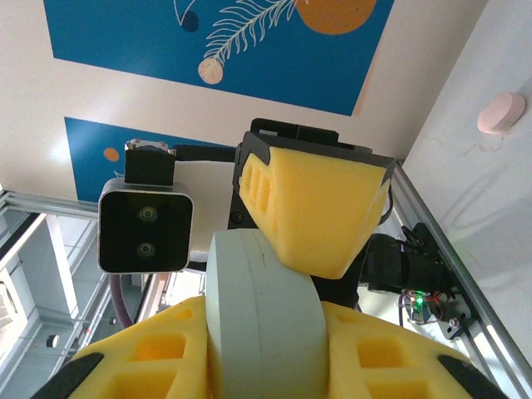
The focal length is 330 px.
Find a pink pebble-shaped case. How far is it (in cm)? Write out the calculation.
Location: (501, 112)
Edge pixels: (489, 102), (513, 124)
Span in the image = sqrt((513 - 489)^2 + (124 - 102)^2) = 33 px
Real span ≈ 4.3 cm
Depth = focal length * real span / span in the image = 330 * 4.3 / 33 = 43.0 cm
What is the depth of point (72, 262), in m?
4.625
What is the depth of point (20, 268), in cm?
382.6
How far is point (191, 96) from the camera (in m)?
0.683
